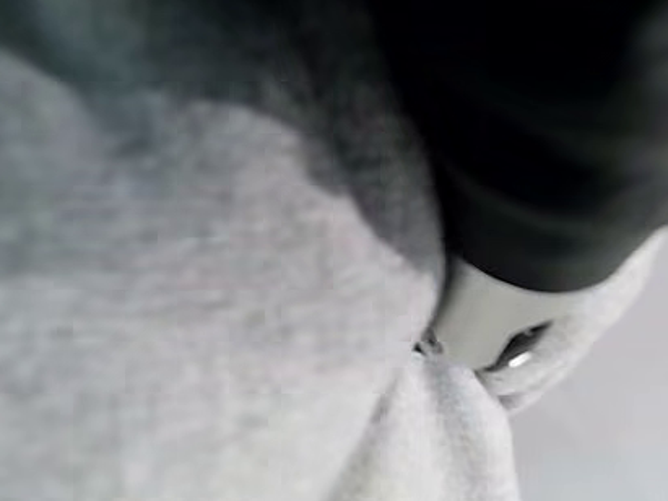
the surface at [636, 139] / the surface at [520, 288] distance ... 3 centimetres
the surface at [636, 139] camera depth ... 7 centimetres
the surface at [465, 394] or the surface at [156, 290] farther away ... the surface at [465, 394]
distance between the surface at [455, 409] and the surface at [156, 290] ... 7 centimetres
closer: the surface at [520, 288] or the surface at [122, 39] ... the surface at [122, 39]
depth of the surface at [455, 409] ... 10 centimetres
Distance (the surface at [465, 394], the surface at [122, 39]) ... 9 centimetres
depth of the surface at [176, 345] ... 6 centimetres
